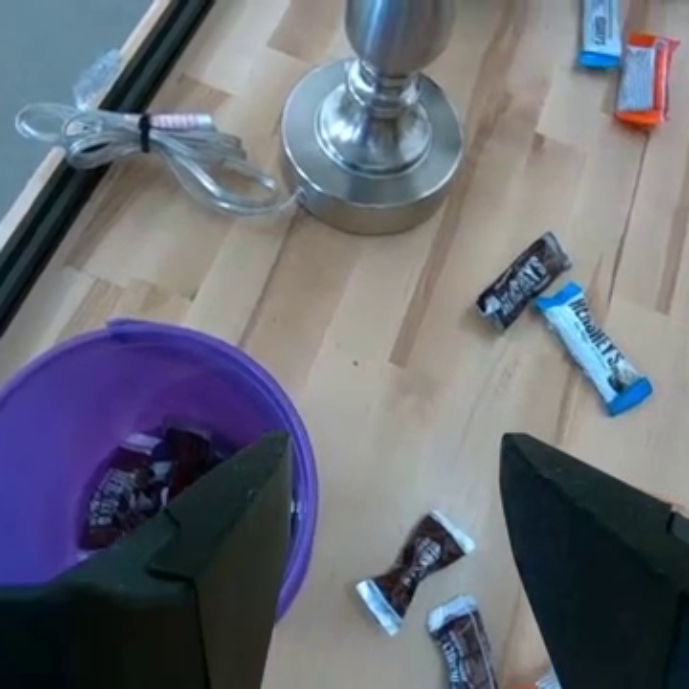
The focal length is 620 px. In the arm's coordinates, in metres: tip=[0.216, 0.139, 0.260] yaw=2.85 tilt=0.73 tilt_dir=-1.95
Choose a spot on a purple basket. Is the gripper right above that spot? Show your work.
Purple basket: pixel (31, 460)
Going straight down, the gripper lands at: (329, 554)
Offset right in the image ≈ -0.144 m
Offset up in the image ≈ 0.037 m
Image right, in the arm's axes = (cos(yaw), sin(yaw)) = (cos(2.85), sin(2.85)) = (-0.958, 0.287)
Image up, in the arm's axes = (-sin(yaw), cos(yaw)) = (-0.287, -0.958)
Move = offset right × image right + offset up × image up = -0.144 × (-0.958, 0.287) + 0.037 × (-0.287, -0.958) = (0.127, -0.077) m
New position = tip + move = (0.216, 0.139) + (0.127, -0.077) = (0.343, 0.062) m
Distance to move = √(0.127² + (-0.077)²) = 0.149 m
Lined up (within 0.02 m)? 0.149 ≥ 0.02, so no
